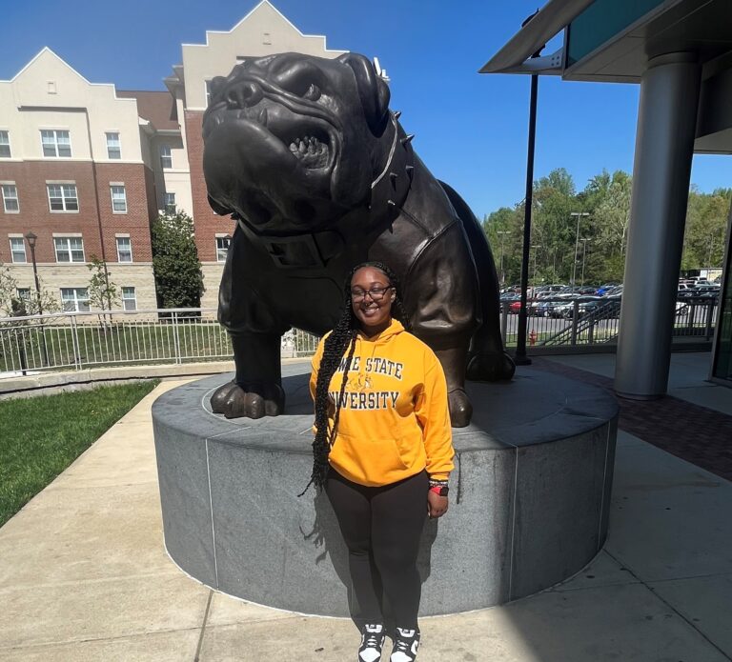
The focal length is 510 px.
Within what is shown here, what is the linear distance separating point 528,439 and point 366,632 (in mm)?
1201

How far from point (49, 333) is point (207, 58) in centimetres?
1950

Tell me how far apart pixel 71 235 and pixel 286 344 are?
21.4 m

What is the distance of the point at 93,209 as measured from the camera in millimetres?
25906

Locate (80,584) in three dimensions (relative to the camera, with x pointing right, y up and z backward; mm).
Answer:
(-1635, -1452, -2934)

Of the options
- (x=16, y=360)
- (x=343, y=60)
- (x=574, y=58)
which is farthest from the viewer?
(x=16, y=360)

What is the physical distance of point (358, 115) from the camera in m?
2.02

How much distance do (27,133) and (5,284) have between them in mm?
7593

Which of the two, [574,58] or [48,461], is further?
[574,58]

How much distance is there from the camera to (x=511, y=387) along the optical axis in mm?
3980

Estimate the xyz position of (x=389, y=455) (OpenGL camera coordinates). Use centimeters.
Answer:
(9, -47, -194)

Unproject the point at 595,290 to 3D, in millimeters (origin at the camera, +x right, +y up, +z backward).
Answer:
(19658, 3515, -43938)

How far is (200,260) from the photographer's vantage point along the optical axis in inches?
1068

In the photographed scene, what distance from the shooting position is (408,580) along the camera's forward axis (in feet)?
7.07

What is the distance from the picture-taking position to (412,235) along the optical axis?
102 inches

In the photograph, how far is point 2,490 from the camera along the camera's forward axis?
440cm

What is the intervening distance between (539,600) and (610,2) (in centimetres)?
696

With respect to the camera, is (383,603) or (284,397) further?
(284,397)

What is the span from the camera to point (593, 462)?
286cm

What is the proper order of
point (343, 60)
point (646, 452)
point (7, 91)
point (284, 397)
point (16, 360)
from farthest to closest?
point (7, 91) > point (16, 360) > point (646, 452) > point (284, 397) > point (343, 60)

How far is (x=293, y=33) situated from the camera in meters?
25.1

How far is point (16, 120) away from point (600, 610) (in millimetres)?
31205
